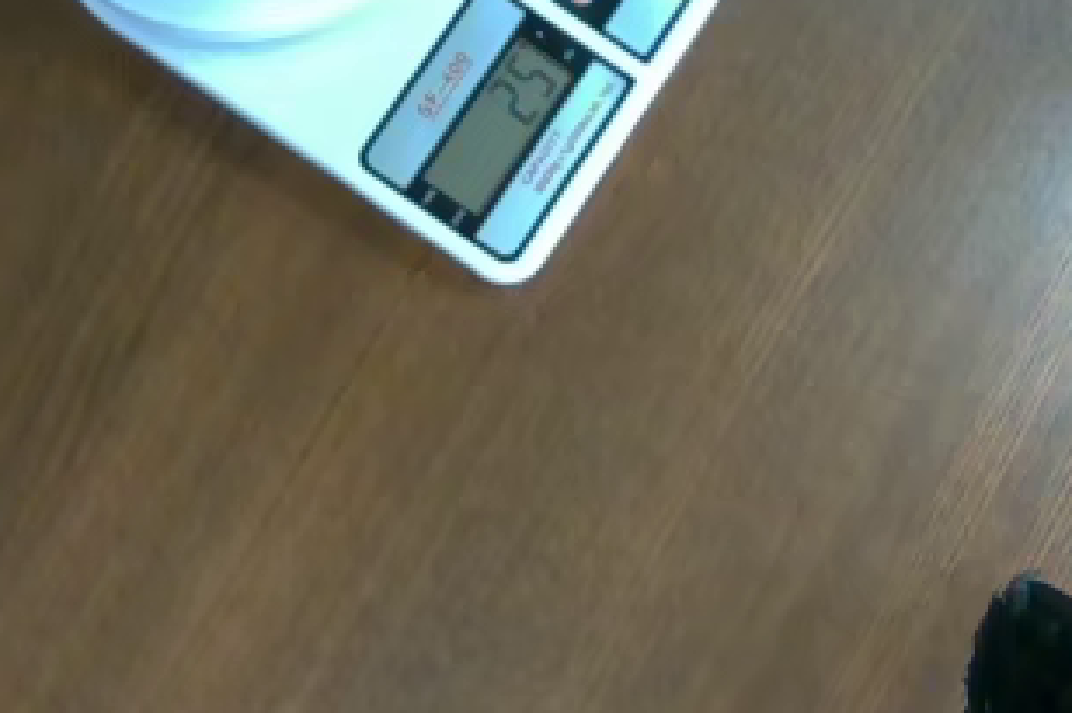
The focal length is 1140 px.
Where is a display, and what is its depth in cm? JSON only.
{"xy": [527, 81], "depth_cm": 33.6}
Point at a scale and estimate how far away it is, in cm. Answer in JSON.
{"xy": [443, 39], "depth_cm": 33.6}
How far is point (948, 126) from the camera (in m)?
0.35
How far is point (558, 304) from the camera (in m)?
0.34
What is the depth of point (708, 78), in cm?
35.3
